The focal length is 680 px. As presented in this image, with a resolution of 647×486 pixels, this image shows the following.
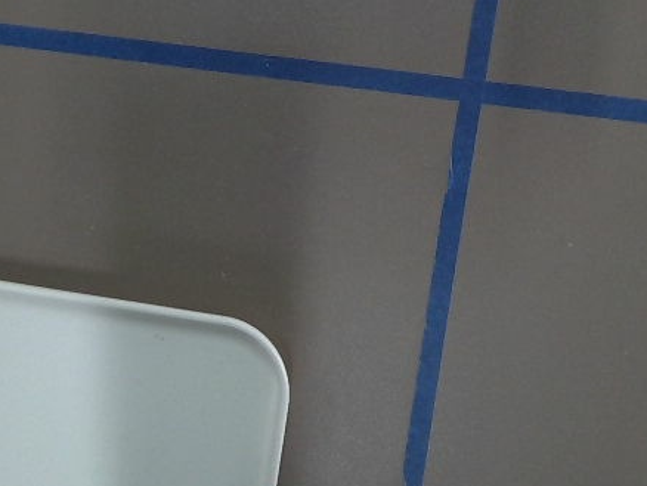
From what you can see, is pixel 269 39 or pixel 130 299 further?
pixel 130 299

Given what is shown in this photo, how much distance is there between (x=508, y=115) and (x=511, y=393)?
128 mm

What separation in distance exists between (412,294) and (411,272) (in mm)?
10

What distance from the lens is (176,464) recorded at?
13.05 inches

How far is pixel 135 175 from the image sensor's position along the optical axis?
0.316 metres

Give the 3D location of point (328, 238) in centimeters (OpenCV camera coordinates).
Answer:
(0.2, -0.2, 31.6)

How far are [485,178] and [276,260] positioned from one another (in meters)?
0.102

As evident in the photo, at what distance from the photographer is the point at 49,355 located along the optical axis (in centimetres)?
32.7

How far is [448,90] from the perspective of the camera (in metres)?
0.303

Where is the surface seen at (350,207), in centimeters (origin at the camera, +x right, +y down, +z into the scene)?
(1.3, -1.6, 31.3)

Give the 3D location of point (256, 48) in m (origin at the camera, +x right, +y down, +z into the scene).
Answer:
(-0.030, -0.089, 0.305)

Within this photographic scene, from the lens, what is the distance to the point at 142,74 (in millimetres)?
309

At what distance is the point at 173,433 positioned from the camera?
32.9 centimetres

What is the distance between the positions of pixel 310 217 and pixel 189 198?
0.057m

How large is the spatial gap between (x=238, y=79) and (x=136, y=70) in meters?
0.048

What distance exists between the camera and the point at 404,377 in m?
0.323

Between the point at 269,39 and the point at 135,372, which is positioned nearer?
the point at 269,39

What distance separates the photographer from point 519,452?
32.6 centimetres

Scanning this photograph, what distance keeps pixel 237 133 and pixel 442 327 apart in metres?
0.130

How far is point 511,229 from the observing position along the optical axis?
311 mm
